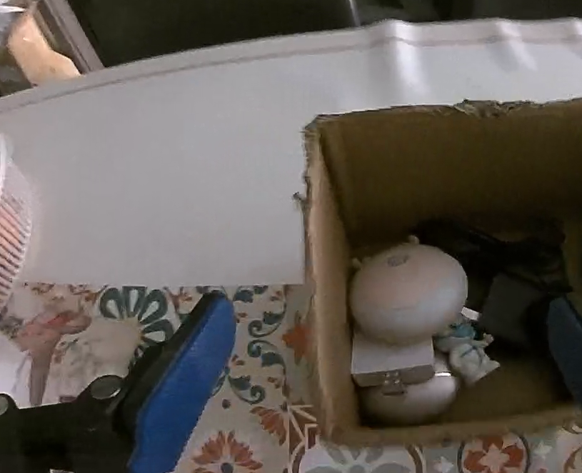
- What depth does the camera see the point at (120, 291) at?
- 37.4 centimeters
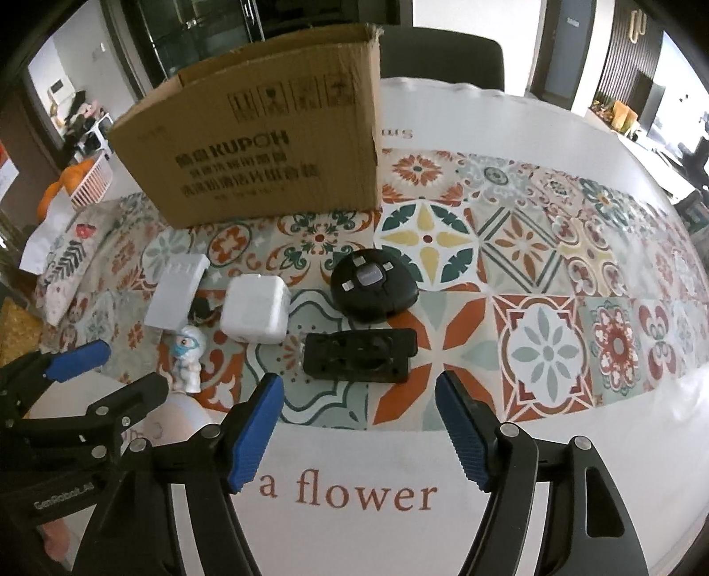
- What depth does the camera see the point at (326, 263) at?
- 21.7 centimeters
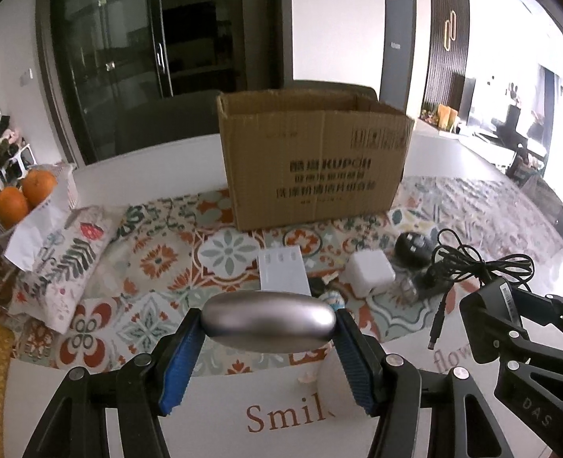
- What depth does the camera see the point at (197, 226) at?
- 32.6 centimeters
